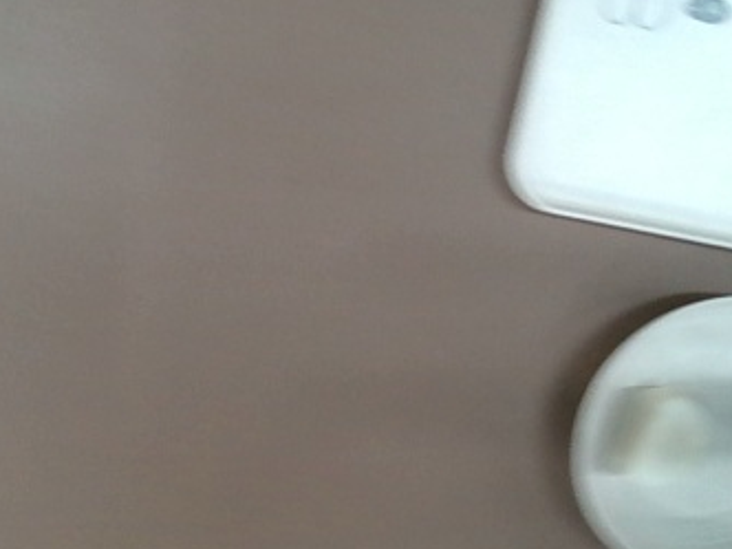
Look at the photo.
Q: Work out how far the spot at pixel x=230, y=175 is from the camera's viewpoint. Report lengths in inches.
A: roughly 21.4 inches
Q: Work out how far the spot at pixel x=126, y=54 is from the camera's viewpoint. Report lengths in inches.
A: roughly 20.7 inches
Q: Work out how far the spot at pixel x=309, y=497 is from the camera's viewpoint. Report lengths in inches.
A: roughly 23.0 inches
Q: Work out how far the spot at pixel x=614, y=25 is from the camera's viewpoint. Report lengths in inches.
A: roughly 22.0 inches
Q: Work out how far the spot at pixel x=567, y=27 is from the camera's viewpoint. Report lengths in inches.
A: roughly 21.8 inches
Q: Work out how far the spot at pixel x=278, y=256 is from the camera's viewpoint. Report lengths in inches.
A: roughly 21.9 inches
